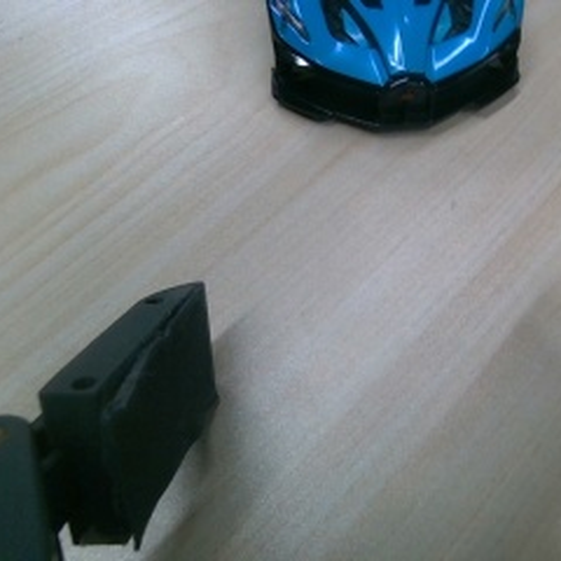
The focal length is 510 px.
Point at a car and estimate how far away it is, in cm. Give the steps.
Location: (386, 64)
Edge pixels: (276, 64), (517, 64)
Span in pixels = 517 - 276 = 241 px
Real span ~ 6.3 cm
Distance = focal length * real span / span in pixels = 510 * 6.3 / 241 = 13.3 cm
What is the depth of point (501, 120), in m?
0.141
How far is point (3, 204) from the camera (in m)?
0.125
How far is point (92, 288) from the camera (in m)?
0.115
